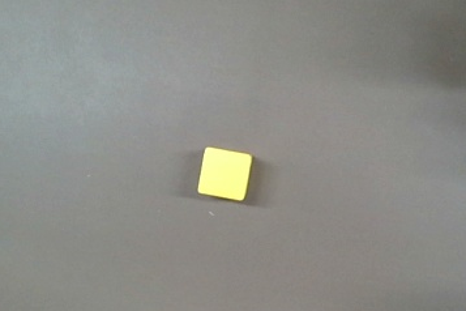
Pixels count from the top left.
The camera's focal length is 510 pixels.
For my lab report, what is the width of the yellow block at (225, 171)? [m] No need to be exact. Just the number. 0.05
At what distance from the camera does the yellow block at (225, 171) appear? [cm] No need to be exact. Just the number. 54
